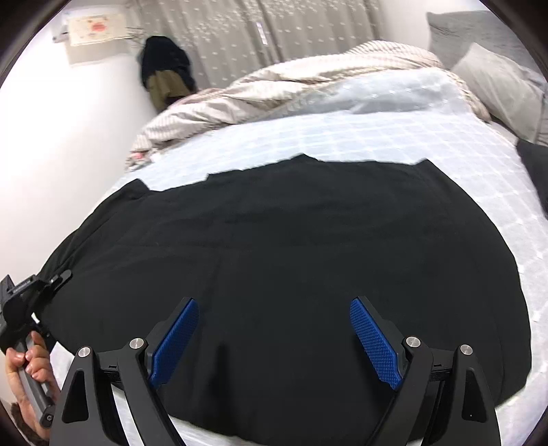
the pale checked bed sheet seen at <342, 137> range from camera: 452 mm
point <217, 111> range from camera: 740 mm
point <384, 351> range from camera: 69 mm
